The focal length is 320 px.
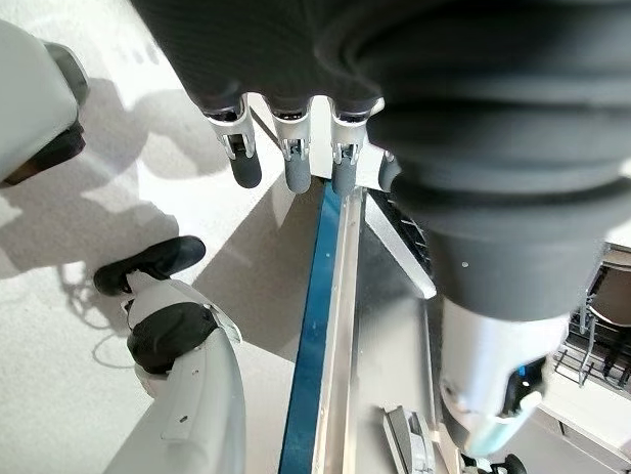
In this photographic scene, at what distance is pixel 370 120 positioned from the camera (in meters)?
0.070

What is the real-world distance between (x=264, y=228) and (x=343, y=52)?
71.1 cm

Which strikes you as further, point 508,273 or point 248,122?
point 248,122

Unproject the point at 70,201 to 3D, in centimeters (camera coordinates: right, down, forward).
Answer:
(-41.7, -6.0, 56.1)

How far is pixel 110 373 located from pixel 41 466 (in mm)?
246

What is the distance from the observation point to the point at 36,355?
595mm

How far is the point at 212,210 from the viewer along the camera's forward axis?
684mm

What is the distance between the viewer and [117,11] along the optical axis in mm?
530

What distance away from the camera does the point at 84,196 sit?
1.868 ft

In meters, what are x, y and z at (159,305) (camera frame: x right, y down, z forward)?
(-0.194, 0.086, 0.399)

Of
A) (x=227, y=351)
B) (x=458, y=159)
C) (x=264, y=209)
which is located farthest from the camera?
(x=264, y=209)

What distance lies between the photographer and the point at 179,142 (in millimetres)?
622

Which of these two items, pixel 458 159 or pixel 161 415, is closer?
pixel 458 159

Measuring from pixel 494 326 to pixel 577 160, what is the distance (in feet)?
0.119

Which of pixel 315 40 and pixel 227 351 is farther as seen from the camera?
pixel 227 351

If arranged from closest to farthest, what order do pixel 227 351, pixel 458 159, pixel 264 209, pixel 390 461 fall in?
pixel 458 159 < pixel 227 351 < pixel 390 461 < pixel 264 209

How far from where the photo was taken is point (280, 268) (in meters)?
0.825

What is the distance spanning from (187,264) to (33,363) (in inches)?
12.86

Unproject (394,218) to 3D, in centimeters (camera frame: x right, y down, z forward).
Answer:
(16.6, -3.8, 67.6)

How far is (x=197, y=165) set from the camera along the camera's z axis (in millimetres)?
648

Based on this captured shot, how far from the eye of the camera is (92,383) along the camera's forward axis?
66.2cm

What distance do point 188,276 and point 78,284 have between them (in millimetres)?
190

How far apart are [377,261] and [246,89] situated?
56.4 centimetres
